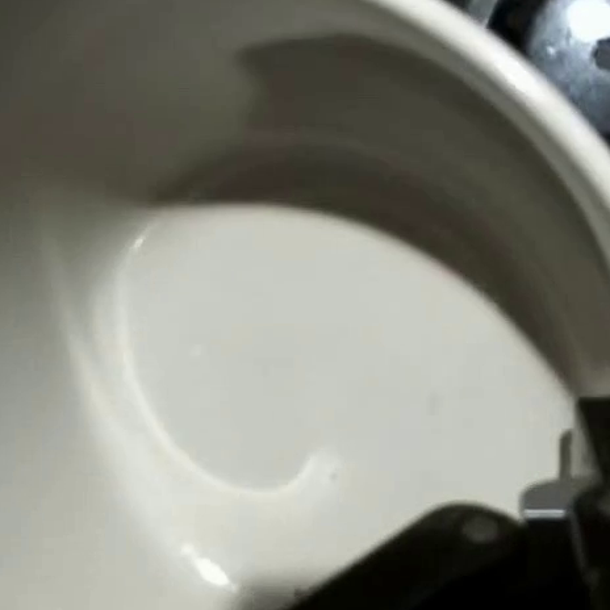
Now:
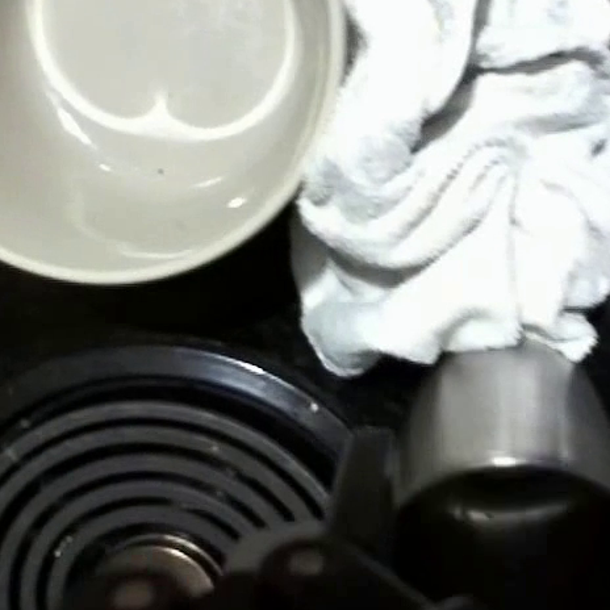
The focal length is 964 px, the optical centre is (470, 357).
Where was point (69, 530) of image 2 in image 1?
out of view
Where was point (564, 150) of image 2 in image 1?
out of view
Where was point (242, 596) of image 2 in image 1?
on the gripper
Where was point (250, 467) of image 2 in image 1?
out of view
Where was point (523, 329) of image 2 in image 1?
out of view
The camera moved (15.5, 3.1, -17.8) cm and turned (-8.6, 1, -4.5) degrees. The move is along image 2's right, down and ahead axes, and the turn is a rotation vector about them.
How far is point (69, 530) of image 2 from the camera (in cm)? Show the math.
In image 1: out of view, so can't triangulate
Estimated depth ≈ 41.9 cm
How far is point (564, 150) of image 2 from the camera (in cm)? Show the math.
In image 1: out of view, so can't triangulate
Estimated depth ≈ 32.8 cm
